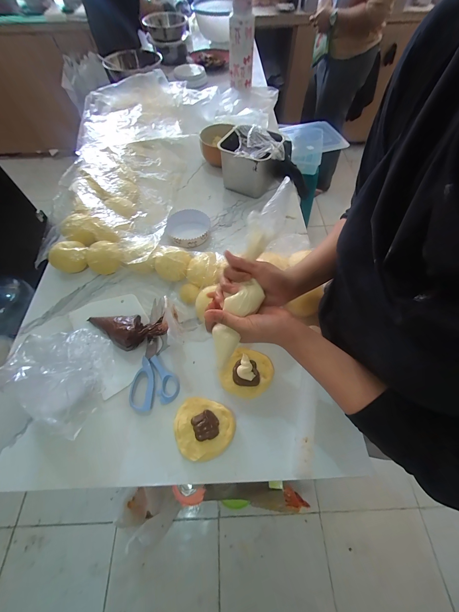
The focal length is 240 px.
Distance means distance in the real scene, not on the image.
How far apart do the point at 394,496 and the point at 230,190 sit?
1.412m

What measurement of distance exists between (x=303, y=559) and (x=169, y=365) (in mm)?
1137

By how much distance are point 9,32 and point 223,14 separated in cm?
128.1

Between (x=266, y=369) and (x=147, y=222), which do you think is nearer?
(x=266, y=369)

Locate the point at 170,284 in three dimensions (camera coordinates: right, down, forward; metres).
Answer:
(-0.123, -0.044, 0.492)

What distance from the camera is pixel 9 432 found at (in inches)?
14.28

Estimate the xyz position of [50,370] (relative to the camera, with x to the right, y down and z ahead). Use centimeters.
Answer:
(-19.6, 7.1, 25.8)

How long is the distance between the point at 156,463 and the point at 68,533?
96.2 cm

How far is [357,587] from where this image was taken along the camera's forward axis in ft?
2.853

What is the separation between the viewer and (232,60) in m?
0.827

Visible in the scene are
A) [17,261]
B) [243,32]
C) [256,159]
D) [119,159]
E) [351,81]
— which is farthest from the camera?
[17,261]

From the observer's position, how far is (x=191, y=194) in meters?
0.626

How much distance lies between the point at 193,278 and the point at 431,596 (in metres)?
1.332

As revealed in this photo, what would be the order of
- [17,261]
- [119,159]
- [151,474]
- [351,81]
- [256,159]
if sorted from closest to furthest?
[151,474] → [256,159] → [119,159] → [351,81] → [17,261]

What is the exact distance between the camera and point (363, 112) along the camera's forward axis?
1742 mm

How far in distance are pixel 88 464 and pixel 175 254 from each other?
0.370 m

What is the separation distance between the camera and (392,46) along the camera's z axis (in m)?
1.480

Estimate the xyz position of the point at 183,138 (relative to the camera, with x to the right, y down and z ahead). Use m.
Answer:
(-0.130, -0.480, 0.674)

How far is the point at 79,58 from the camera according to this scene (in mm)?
1510

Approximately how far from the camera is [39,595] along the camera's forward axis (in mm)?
792

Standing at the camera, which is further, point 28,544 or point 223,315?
point 28,544

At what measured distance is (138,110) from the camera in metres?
0.720

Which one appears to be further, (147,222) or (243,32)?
(243,32)
